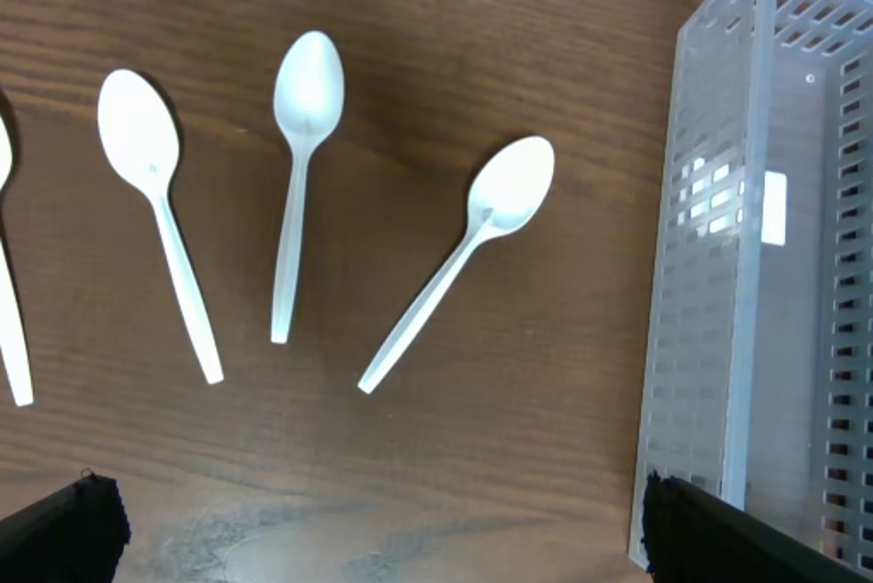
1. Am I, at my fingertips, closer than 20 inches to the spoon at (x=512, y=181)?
Yep
